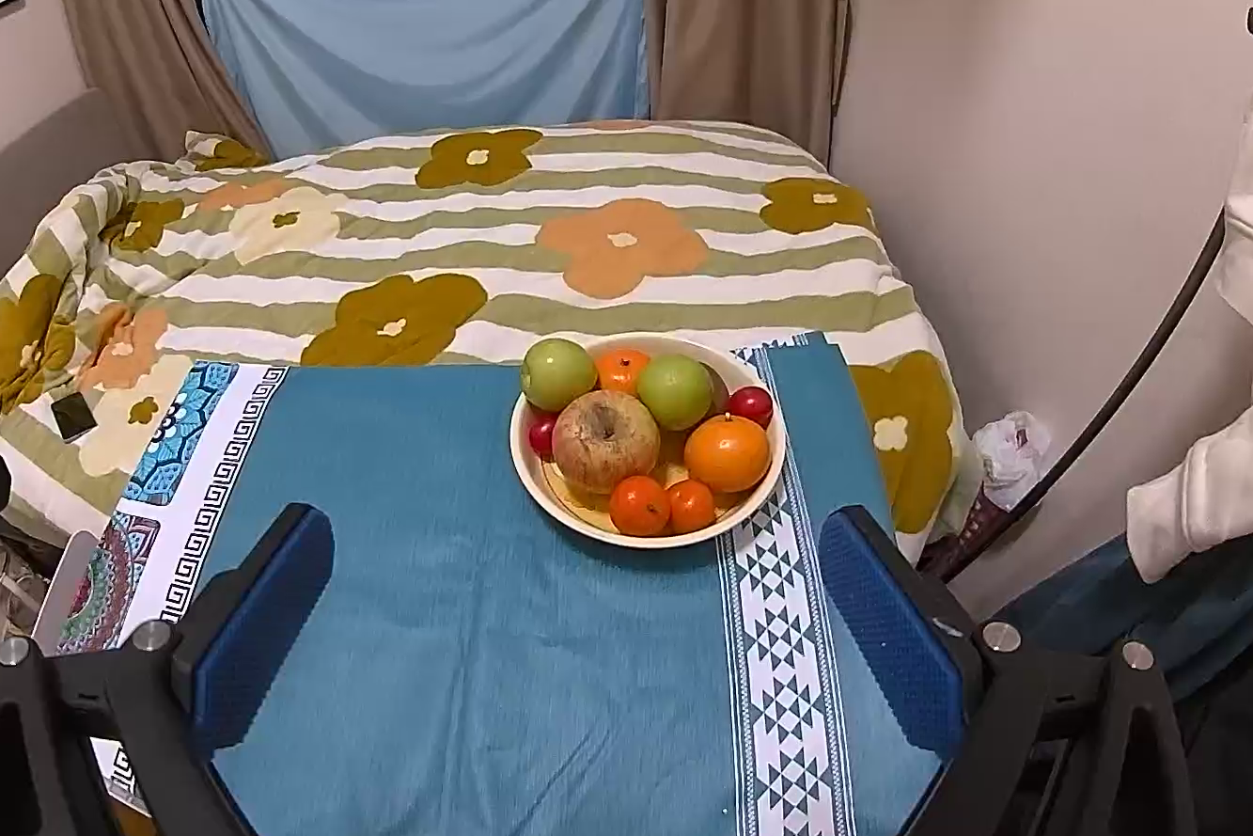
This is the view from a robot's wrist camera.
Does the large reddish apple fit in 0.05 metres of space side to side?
nope

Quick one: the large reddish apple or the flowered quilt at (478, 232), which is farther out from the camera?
the flowered quilt

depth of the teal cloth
0.330 metres

